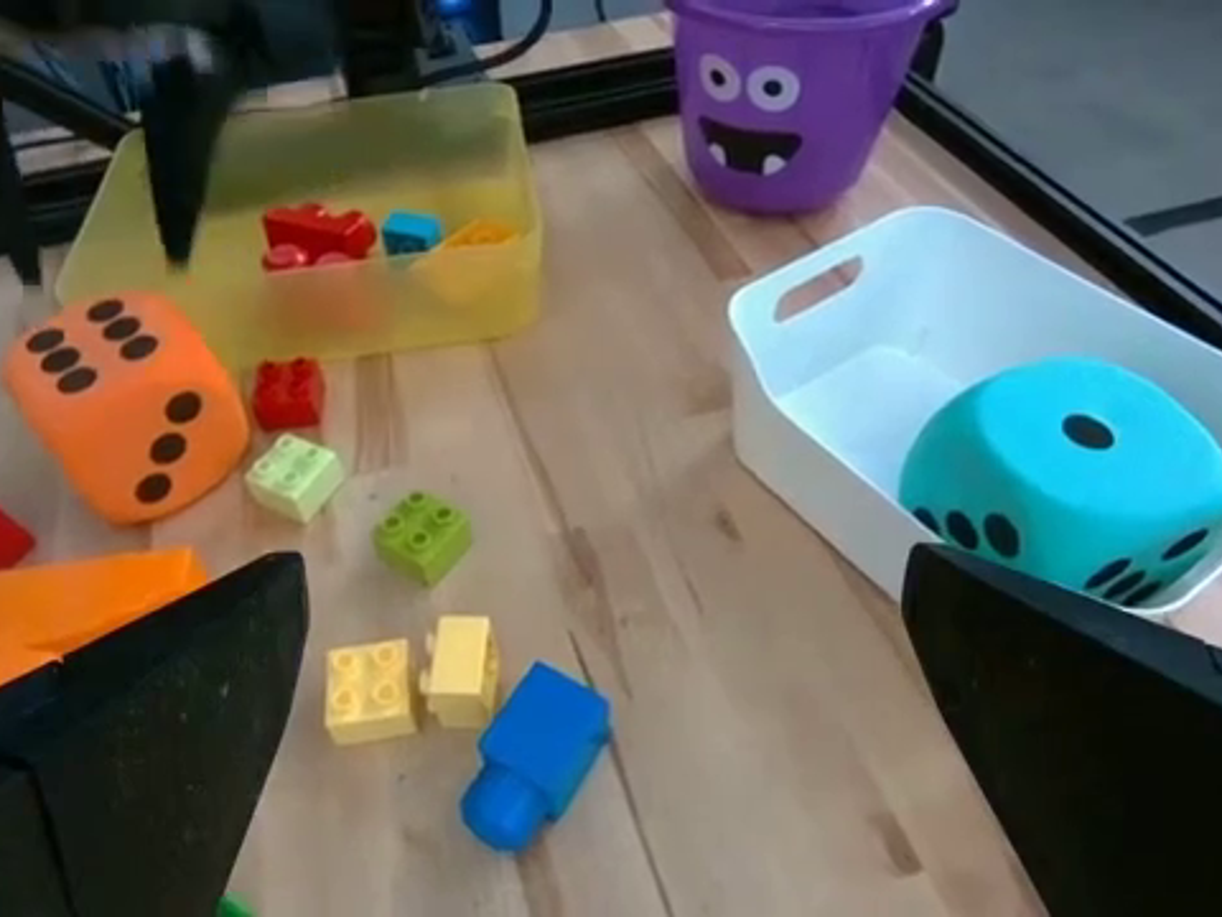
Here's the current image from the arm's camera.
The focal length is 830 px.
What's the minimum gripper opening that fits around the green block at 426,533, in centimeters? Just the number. 3.6
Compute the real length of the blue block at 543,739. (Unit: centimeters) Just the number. 6.0
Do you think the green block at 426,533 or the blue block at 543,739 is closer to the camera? blue block
